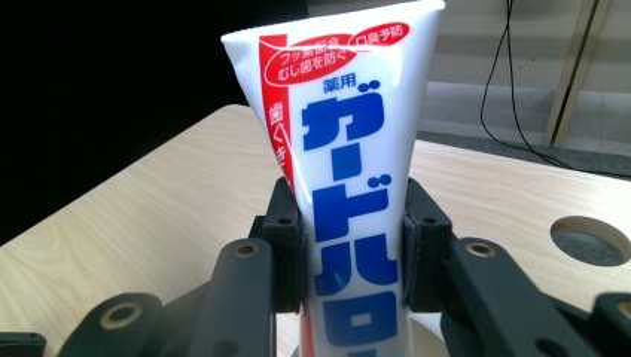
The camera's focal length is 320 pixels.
Give the depth of the toothpaste tube at (350, 185) relative to the camera. (in cm)
Answer:
Approx. 7.9 cm.
For this image, determine the depth of the spot at pixel (445, 150). (in cm)
Answer:
Approx. 36.8 cm.
is the spot at pixel (200, 206) nearer to camera compared to the spot at pixel (411, 64)
Write 1 for yes and 0 for no.
Answer:
0
Distance of the spot at pixel (23, 197) from the lens? (in cm)
Answer:
Approx. 71.4 cm.
